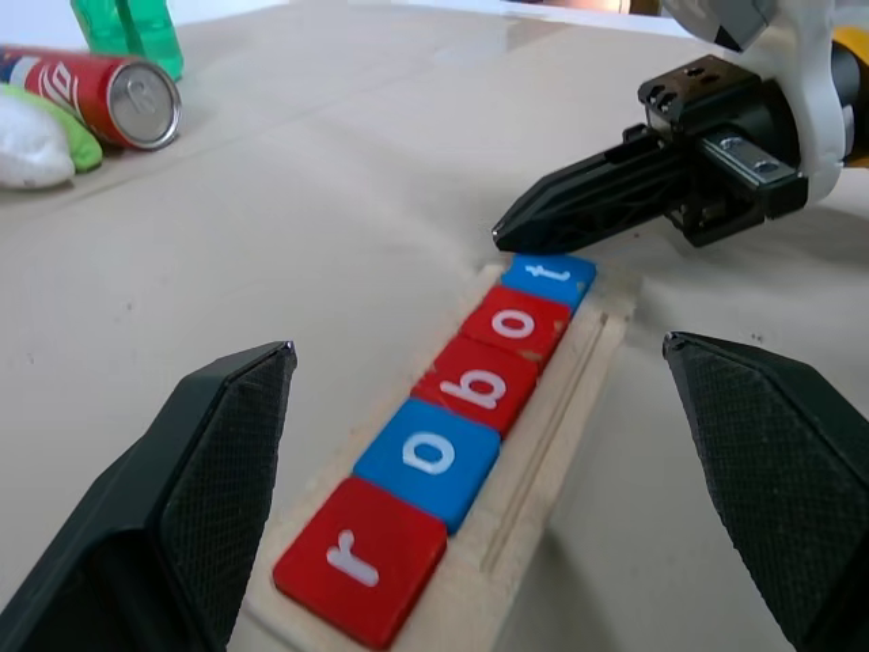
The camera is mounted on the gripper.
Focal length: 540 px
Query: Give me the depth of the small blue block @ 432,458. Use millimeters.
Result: 140
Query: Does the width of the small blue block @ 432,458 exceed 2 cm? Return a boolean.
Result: true
